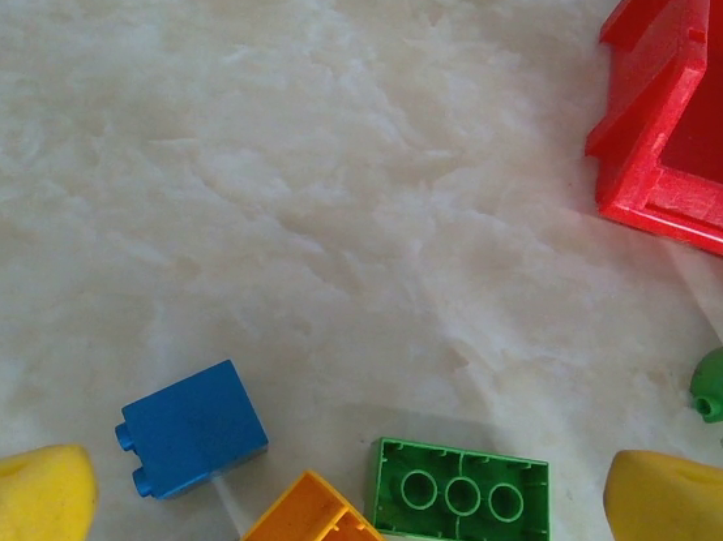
Q: With pixel x increasing to the right, is the image centre's x minus the blue brick seen at (196,426)'s x-coordinate positive or negative?
A: positive
Q: If the robot grabbed the blue brick seen at (196,426) when it meant to grab the green brick seen at (435,492), did it err to the left or right?
A: left
